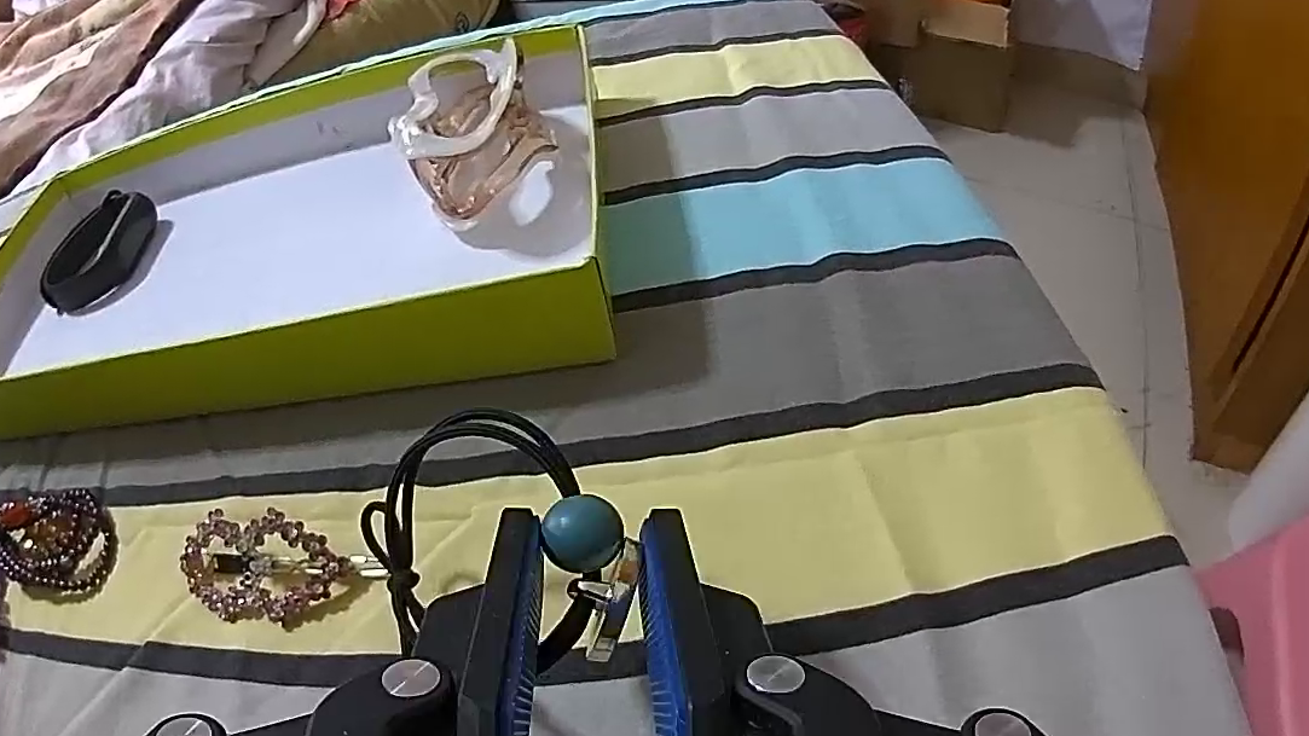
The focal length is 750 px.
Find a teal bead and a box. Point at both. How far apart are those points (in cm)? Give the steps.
Teal bead: at (578, 531), depth ≈ 11.7 cm
Box: at (229, 166), depth ≈ 30.4 cm
Gap in the image plane ≈ 19.5 cm
Depth gap = 30.4 - 11.7 = 18.7 cm
Straight-line distance = √(gap in the image plane² + depth gap²) = √(19.5² + 18.7²) = 27.0 cm
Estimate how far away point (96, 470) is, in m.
0.201
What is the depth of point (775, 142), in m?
0.246
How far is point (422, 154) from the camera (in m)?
0.214
